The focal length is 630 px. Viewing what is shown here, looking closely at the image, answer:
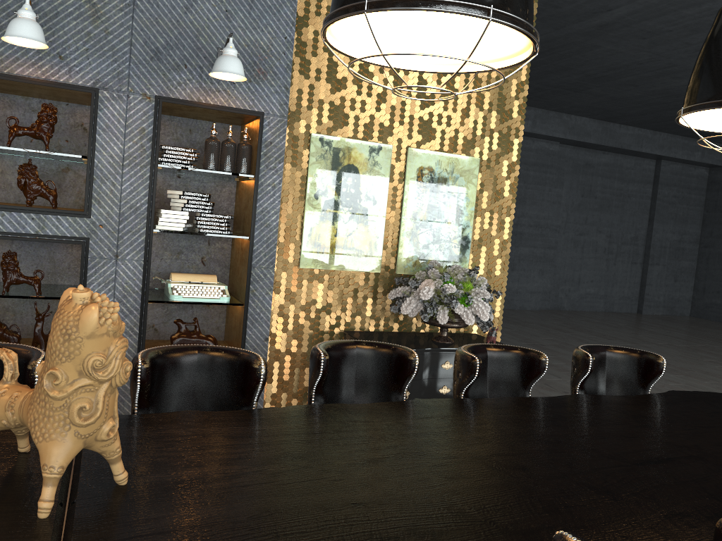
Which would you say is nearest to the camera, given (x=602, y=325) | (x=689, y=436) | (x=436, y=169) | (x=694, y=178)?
(x=689, y=436)

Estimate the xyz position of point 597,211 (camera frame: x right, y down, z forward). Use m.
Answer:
(5.61, -1.25, 14.82)

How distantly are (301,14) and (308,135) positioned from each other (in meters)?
0.92

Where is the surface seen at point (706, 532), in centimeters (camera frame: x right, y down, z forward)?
(91, 71, 165)

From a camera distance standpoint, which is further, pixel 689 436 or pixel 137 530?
pixel 689 436

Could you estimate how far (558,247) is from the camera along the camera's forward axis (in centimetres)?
1449

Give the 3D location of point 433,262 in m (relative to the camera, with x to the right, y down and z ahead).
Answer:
(0.61, -0.01, 5.22)

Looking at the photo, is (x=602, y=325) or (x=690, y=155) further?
(x=690, y=155)

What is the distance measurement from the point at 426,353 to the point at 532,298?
995 cm

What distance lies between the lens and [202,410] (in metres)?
2.45

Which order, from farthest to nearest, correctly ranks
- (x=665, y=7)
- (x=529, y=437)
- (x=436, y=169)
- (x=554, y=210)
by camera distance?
(x=554, y=210), (x=665, y=7), (x=436, y=169), (x=529, y=437)

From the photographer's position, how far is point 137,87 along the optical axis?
4.19 meters

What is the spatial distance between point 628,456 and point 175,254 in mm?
3758

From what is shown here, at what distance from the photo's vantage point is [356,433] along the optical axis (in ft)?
7.08

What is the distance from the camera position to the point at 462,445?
214 centimetres

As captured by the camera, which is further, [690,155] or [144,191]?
[690,155]

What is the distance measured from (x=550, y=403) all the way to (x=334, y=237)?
8.74 ft

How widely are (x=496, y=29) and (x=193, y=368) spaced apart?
165 cm

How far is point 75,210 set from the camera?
407 centimetres

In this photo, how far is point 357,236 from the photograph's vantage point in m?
5.16

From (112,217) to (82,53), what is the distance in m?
1.07

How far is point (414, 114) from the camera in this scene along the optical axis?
528 centimetres

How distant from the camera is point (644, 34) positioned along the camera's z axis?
7905 millimetres
